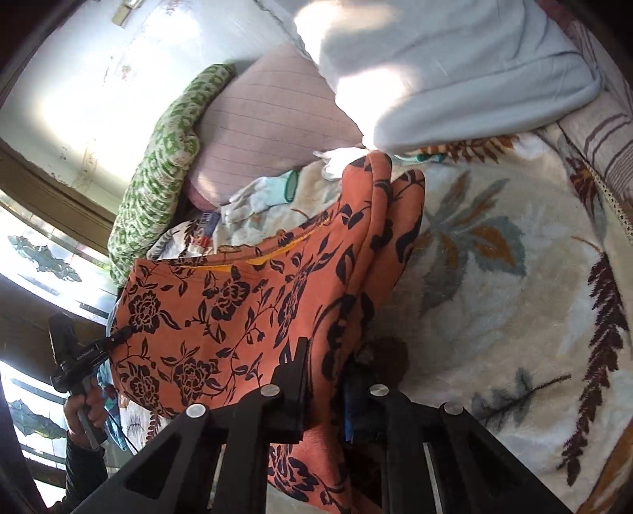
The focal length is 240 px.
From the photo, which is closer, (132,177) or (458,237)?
(458,237)

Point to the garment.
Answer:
(237, 301)

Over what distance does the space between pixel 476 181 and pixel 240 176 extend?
1.382ft

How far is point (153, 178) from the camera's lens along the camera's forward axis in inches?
16.33

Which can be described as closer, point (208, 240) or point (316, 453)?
point (316, 453)

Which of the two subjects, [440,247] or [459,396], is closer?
[459,396]

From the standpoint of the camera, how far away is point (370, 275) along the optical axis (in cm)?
9.9

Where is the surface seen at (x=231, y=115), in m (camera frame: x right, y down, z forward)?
(-0.176, -0.321, 0.375)

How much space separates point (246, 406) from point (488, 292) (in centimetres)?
20.8

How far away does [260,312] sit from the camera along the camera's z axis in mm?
204

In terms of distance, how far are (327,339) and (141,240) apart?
70.4 centimetres

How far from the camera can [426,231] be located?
23.9 cm

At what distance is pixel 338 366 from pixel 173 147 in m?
0.495

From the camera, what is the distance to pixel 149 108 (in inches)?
20.98

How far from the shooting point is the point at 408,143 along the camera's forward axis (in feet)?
0.686

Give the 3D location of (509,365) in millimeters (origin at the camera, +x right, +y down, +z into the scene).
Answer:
(156, 72, 147)

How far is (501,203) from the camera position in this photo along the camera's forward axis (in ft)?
0.610

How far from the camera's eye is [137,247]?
1.865ft
